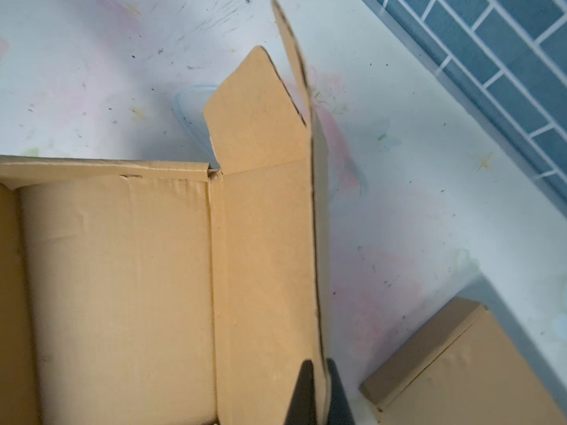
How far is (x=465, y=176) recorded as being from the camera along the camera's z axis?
34.7 centimetres

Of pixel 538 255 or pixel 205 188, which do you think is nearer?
pixel 205 188

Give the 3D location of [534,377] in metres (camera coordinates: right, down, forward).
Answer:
(0.282, 0.174, 0.259)

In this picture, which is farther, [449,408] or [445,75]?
[445,75]

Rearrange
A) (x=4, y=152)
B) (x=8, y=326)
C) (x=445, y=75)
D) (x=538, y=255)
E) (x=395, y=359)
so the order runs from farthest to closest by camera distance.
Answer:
(x=445, y=75)
(x=4, y=152)
(x=538, y=255)
(x=395, y=359)
(x=8, y=326)

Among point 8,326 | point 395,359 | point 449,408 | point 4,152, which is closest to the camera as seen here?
point 8,326

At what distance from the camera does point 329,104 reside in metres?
0.366

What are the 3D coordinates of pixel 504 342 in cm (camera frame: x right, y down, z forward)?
(24.9, 13.7, 26.5)

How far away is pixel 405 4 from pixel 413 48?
5.6 cm

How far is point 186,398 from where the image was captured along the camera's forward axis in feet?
0.893

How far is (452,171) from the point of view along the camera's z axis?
349 millimetres

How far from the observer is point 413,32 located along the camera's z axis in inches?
15.57

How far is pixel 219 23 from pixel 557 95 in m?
0.437

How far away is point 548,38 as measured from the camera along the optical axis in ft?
0.853

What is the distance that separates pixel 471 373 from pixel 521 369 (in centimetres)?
6.0

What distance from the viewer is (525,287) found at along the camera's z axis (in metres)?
0.325

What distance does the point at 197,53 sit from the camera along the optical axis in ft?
1.244

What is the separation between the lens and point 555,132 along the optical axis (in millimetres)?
311

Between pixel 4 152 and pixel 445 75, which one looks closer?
pixel 4 152

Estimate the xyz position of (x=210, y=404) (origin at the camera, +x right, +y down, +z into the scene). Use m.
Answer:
(-0.073, 0.185, 0.278)

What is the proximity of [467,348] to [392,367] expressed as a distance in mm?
86

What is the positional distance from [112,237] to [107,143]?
164 mm

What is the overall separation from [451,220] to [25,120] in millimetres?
556
